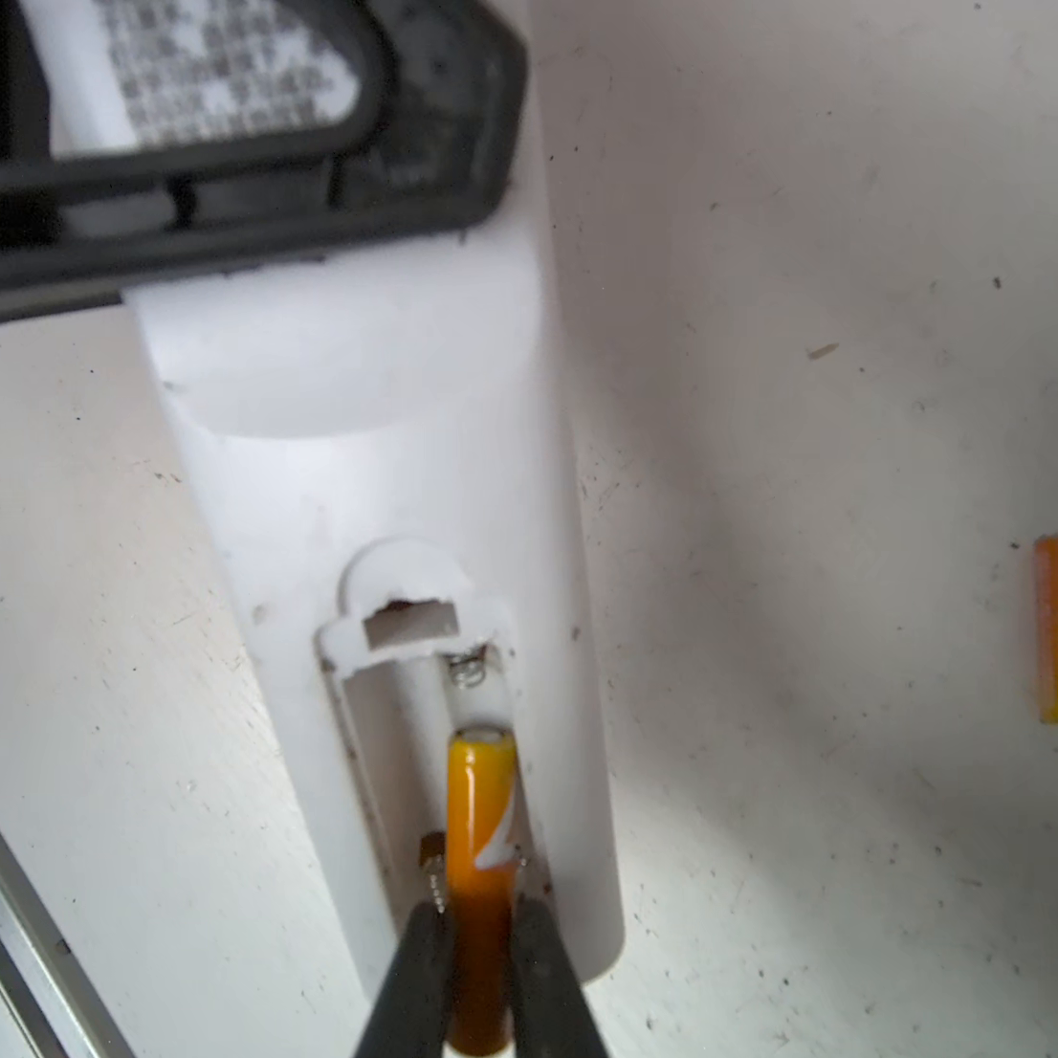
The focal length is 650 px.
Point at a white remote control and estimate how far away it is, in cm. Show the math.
Pixel: (361, 475)
Endpoints: (228, 572), (579, 532)
Span in pixels = √((579 - 228)² + (572 - 532)²) = 353 px
Real span ≈ 4.4 cm
Distance = focal length × real span / span in pixels = 650 × 4.4 / 353 = 8.1 cm
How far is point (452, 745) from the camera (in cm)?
9.1
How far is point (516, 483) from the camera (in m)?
0.077
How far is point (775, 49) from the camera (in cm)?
19.1
